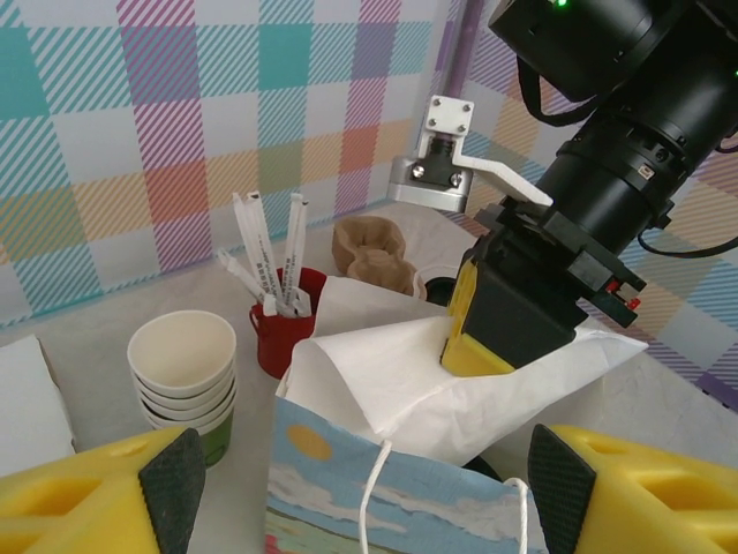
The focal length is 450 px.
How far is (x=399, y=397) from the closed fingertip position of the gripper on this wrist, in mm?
162

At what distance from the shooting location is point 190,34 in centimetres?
54.9

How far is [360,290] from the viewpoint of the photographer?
0.335 meters

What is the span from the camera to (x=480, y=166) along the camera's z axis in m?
0.216

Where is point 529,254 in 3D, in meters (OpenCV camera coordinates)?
(0.083, -0.012, 0.224)

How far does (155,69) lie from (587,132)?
51.5cm

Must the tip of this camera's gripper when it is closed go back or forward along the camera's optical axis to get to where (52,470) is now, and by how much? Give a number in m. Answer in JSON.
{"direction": "back", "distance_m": 0.022}

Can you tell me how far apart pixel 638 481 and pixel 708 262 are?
797mm

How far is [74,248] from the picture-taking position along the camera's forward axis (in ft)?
1.972

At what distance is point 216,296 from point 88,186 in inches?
8.73

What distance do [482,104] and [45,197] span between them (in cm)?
75.3

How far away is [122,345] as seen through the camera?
1.919 ft

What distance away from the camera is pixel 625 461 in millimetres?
72

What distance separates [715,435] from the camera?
0.622m

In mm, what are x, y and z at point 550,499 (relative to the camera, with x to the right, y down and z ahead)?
(35, 41, 84)

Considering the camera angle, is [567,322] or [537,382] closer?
[567,322]

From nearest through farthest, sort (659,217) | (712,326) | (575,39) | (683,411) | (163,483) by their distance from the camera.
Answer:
1. (163,483)
2. (575,39)
3. (659,217)
4. (683,411)
5. (712,326)

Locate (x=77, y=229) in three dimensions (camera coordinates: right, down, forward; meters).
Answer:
(-0.375, -0.065, 0.591)

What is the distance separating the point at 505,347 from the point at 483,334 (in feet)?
0.045

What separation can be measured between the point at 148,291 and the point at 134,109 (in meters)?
0.256

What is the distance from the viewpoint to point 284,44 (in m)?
0.638

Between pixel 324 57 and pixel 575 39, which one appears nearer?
pixel 575 39

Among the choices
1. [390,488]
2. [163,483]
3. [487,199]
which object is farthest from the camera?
[487,199]

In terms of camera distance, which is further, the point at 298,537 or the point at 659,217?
the point at 298,537

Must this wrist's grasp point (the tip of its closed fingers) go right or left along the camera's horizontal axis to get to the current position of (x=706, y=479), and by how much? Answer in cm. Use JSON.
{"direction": "right", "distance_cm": 5.1}

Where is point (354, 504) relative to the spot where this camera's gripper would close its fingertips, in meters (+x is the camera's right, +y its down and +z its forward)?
(-0.006, 0.109, 0.195)

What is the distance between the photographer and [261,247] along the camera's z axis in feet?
1.788
